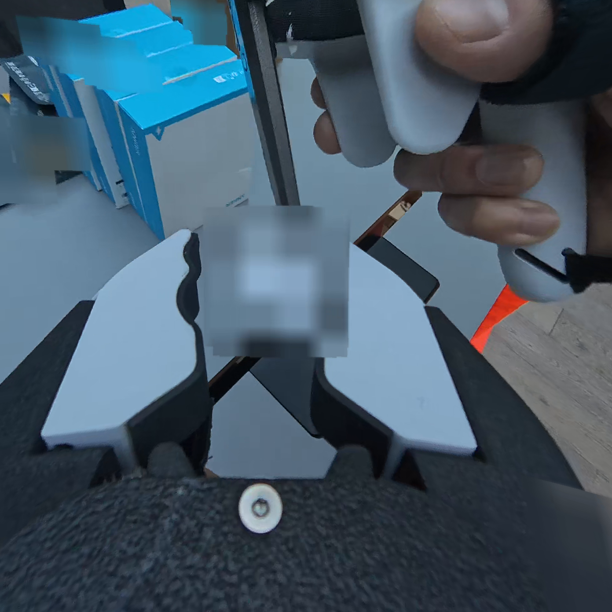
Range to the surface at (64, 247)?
36.9 cm
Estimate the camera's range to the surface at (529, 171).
11.9 cm
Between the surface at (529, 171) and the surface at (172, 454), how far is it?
13.0 cm
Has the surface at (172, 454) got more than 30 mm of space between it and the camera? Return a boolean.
true
